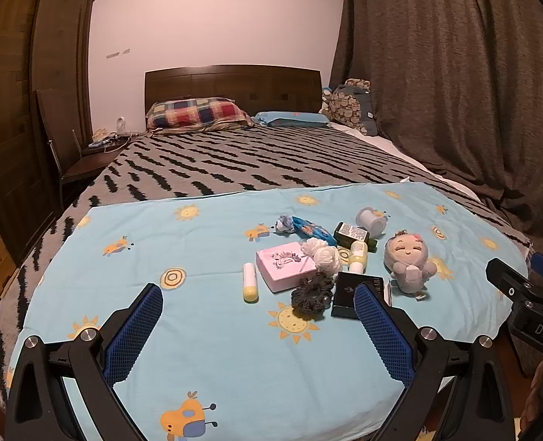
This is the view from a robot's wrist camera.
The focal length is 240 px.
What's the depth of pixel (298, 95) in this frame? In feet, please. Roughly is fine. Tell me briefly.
6 ft from the camera.
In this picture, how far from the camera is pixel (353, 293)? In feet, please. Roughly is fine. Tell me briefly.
That's 1 ft.
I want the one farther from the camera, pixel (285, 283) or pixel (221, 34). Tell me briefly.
Pixel (221, 34) lies farther out.
